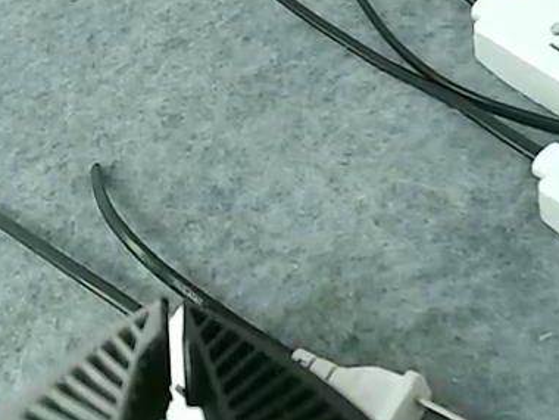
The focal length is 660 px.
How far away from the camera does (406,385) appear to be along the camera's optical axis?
0.564 feet

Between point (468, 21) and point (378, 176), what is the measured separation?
0.074m

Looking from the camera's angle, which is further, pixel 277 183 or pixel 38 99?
pixel 38 99

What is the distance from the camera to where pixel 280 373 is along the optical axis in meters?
0.104

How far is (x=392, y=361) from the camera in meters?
0.190

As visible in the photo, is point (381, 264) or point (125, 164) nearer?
point (381, 264)

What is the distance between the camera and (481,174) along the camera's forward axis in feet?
0.702

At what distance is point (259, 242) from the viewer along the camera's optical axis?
0.223 metres

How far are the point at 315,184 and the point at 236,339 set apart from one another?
0.396 feet

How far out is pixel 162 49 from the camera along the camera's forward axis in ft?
0.958

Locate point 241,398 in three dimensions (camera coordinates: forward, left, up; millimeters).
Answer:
(98, 6, -28)

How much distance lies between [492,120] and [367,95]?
0.151ft

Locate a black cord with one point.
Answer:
[46, 251]

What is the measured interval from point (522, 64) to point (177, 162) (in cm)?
12.5

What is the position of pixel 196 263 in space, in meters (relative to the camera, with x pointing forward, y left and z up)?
(0.226, 0.028, -0.018)

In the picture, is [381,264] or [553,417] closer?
[553,417]

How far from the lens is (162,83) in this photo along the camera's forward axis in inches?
11.02

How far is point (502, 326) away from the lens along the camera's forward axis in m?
0.187
